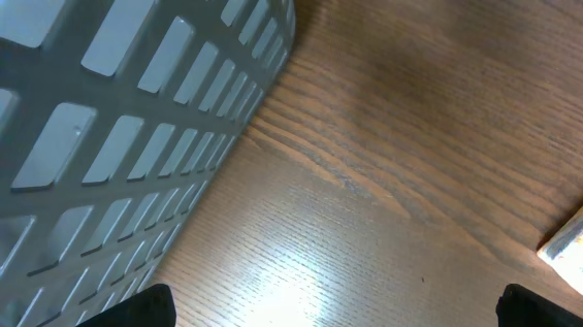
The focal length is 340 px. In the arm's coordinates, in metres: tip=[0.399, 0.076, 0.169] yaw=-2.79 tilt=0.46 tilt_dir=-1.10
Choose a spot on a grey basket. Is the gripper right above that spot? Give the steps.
Grey basket: pixel (138, 76)
Where the gripper would land: (344, 227)
Offset right in the image ≈ -0.060 m
Offset up in the image ≈ 0.068 m
Image right, in the arm's axes = (cos(yaw), sin(yaw)) = (cos(-2.79), sin(-2.79)) = (-0.939, -0.344)
Image up, in the arm's axes = (-sin(yaw), cos(yaw)) = (0.344, -0.939)
Move = offset right * image right + offset up * image up = -0.060 * (-0.939, -0.344) + 0.068 * (0.344, -0.939) = (0.080, -0.043) m
New position = tip + move = (0.399, 0.076) + (0.080, -0.043) = (0.479, 0.033) m
Length of the move = sqrt(0.080^2 + (-0.043)^2) = 0.091 m
Lined up (within 0.02 m)? 0.091 >= 0.02, so no
